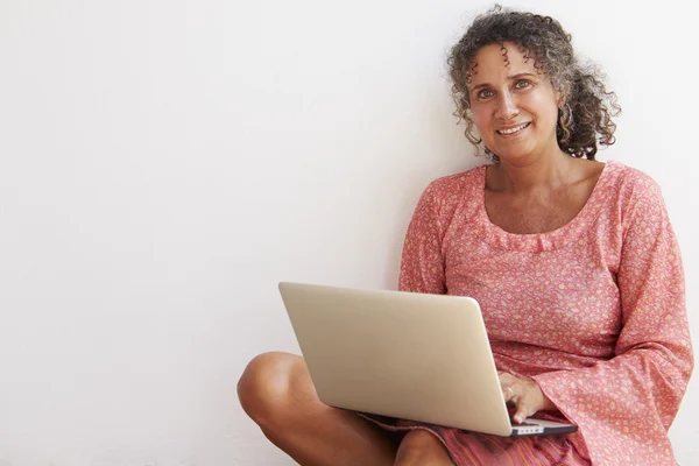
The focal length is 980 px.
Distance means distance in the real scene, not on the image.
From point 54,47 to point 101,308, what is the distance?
1.87 feet

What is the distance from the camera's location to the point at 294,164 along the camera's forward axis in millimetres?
2086

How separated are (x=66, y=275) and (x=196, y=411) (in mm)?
415

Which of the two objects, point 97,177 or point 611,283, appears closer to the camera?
point 611,283

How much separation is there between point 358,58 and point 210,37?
314 mm

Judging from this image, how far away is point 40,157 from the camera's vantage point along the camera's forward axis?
2.12m

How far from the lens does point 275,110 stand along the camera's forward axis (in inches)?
81.6

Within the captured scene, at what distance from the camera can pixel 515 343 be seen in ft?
6.00

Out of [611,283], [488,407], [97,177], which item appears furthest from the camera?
[97,177]

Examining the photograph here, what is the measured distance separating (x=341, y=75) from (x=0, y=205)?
80 cm

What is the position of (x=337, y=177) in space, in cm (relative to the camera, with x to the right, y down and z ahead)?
(-3, -12, 209)

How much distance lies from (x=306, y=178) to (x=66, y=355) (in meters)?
0.67

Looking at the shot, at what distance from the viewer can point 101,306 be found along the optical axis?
216cm

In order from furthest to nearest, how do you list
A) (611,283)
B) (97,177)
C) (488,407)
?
(97,177) > (611,283) > (488,407)

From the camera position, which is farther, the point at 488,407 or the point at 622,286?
the point at 622,286

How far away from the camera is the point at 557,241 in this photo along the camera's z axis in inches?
70.4

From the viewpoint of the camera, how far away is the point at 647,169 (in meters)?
2.00

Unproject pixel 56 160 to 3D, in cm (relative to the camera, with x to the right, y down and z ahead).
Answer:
(-63, -16, 212)

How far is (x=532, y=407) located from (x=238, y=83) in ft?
3.05

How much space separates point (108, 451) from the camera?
7.24 feet

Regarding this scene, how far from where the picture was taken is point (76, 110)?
82.6 inches

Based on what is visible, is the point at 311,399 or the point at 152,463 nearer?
the point at 311,399

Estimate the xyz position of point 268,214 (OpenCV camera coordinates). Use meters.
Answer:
(-0.17, -0.04, 2.11)
